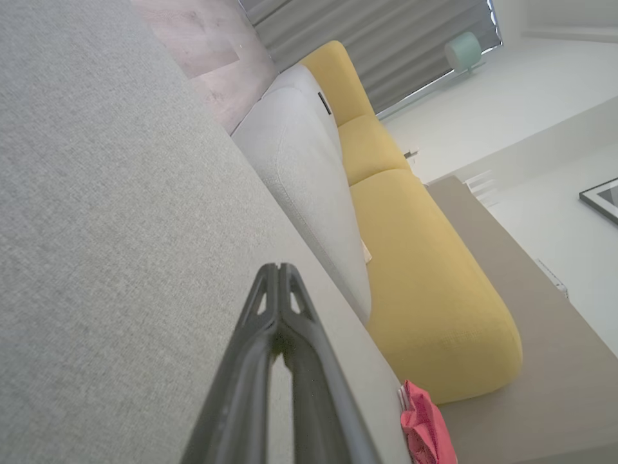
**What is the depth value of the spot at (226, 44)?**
It's about 202.5 cm away.

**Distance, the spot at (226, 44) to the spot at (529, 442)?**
It comes to 240.4 cm.

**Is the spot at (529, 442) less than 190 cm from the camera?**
Yep.

